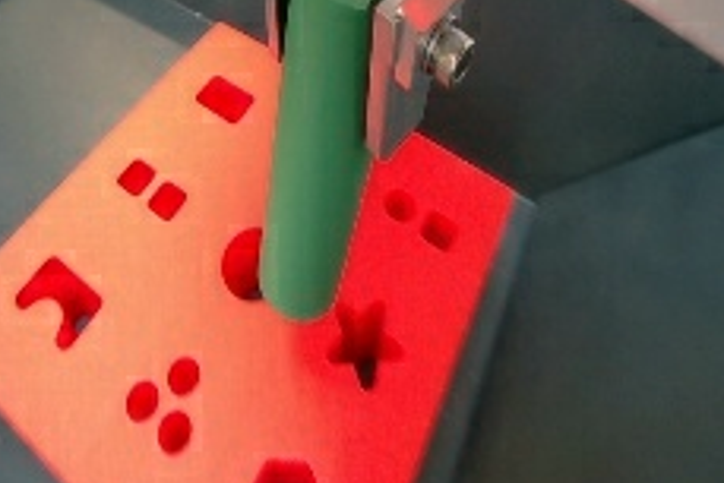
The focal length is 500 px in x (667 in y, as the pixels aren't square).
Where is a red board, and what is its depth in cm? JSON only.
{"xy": [124, 333], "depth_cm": 24.5}
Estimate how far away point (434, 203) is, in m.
0.29
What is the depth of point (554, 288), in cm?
28.7
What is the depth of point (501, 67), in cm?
32.8
